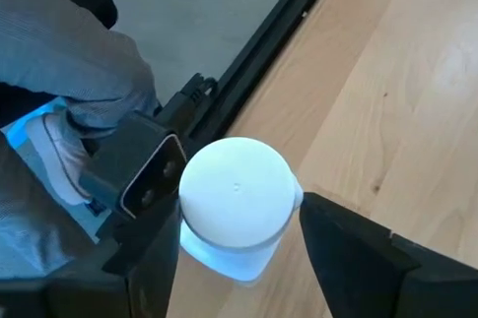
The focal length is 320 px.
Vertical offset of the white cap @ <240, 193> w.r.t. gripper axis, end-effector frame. Up: 0.6 centimetres.
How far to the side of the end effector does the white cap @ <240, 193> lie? Left: 0.2 centimetres.
